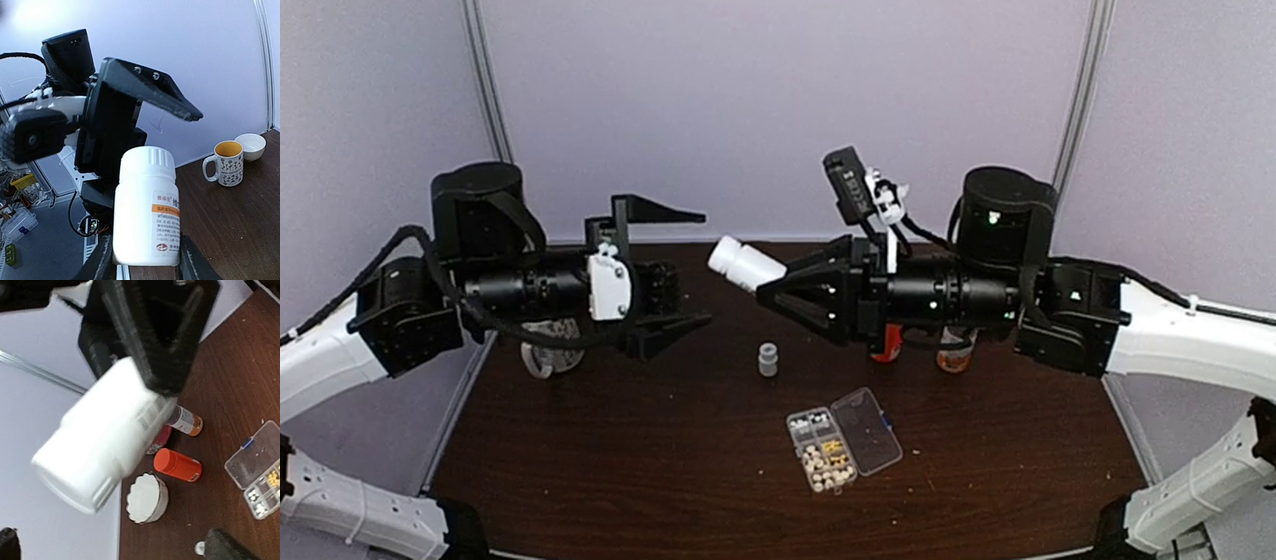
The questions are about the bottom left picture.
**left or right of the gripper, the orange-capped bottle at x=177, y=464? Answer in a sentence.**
To reach the orange-capped bottle at x=177, y=464, the hand has to go right.

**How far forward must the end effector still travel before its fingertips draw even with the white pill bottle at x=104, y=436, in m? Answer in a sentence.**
The forward distance from the fingertips along the approach axis to the white pill bottle at x=104, y=436 is 0.006 m.

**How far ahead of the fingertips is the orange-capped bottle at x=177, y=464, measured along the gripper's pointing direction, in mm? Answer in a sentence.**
Depth-wise, along the approach, the orange-capped bottle at x=177, y=464 lies in front of the fingers by 343 mm.

